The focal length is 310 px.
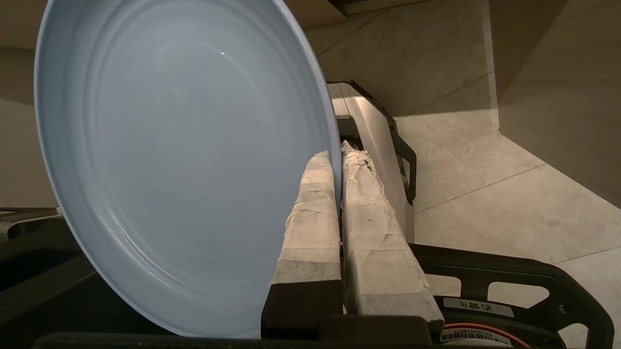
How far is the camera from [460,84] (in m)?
0.973

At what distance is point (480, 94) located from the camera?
0.962 metres

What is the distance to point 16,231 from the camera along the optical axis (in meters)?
0.337

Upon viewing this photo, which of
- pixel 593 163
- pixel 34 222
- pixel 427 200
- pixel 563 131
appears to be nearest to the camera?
pixel 34 222

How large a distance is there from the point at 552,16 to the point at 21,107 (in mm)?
1306

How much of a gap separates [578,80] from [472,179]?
649 mm

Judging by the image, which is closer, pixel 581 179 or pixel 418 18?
pixel 581 179

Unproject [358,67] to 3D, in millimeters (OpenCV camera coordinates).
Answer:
(160, -371, 1061)

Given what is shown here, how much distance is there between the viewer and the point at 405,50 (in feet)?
3.278

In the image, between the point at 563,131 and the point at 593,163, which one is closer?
the point at 593,163

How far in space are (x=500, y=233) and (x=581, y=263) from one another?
256 mm

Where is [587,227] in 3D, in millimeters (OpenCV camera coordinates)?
(869, 161, 970)

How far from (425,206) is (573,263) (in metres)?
0.497

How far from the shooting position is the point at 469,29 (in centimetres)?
92.7

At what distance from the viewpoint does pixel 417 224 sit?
1140 mm

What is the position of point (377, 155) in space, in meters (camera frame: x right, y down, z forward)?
(0.171, -0.054, 0.811)

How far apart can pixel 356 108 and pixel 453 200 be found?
0.525 metres

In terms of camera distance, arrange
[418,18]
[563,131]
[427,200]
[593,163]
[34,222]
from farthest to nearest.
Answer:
[427,200]
[418,18]
[563,131]
[593,163]
[34,222]

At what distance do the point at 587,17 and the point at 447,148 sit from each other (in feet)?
2.187

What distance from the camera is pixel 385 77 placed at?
41.05 inches

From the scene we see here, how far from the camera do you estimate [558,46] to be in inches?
18.79

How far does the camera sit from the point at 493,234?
1.066 metres
